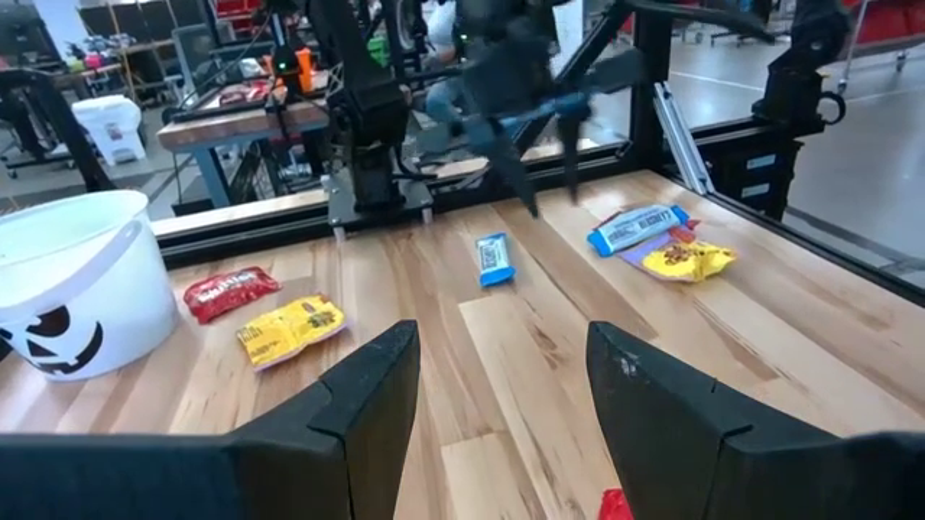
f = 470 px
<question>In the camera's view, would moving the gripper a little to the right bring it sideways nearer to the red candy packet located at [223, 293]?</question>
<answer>no</answer>
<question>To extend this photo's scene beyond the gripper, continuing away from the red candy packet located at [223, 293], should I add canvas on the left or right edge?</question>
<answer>right</answer>
